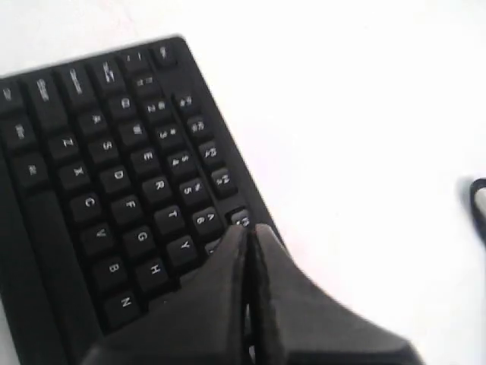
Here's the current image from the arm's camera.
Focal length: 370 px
Q1. Estimate the camera's range to the keyboard at (125, 179). Round it.
A1. 21 centimeters

Q2. Is the target, the keyboard at (125, 179), left or right of where the fingers are?
A2. left

